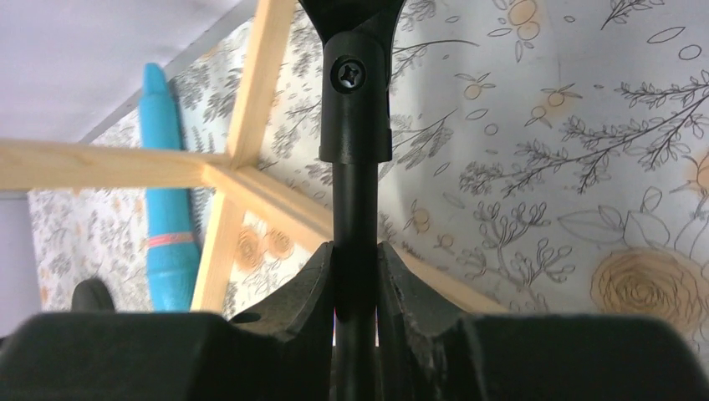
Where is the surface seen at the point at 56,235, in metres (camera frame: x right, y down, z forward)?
(-0.485, 0.049, 0.575)

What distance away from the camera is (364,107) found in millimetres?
111

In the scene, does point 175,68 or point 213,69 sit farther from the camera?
point 175,68

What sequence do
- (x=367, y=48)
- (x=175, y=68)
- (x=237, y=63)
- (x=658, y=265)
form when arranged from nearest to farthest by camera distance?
1. (x=367, y=48)
2. (x=658, y=265)
3. (x=237, y=63)
4. (x=175, y=68)

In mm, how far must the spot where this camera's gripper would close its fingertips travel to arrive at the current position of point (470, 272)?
78

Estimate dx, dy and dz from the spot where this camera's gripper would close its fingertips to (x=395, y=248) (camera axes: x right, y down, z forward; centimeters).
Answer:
(2.3, 0.8, 6.4)

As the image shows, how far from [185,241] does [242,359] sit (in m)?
0.316

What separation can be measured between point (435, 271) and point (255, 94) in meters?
0.177

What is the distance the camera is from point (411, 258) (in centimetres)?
20.6

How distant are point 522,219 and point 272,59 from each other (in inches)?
7.90

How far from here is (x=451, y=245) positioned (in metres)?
0.199

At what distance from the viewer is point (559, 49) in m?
0.166

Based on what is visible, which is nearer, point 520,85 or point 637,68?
point 637,68

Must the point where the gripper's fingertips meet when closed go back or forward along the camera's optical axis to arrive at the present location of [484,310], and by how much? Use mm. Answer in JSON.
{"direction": "forward", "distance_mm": 30}

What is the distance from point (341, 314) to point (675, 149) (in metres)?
0.148

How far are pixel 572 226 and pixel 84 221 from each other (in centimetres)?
59.3

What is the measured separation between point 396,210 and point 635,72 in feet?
0.426

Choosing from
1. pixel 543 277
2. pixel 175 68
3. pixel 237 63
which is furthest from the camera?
pixel 175 68

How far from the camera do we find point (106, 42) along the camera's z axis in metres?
0.322

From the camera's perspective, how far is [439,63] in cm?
19.9

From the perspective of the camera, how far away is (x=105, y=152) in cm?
20.4

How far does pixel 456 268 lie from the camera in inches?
7.81

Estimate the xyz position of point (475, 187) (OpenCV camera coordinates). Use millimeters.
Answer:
(62, -9, 191)

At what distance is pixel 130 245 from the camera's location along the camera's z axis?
0.426 meters

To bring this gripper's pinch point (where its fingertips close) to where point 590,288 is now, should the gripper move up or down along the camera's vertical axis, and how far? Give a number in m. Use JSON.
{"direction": "down", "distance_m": 0.020}

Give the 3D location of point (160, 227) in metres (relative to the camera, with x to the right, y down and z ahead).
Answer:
(-0.173, 0.020, 0.315)

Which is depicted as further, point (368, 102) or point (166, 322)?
point (368, 102)
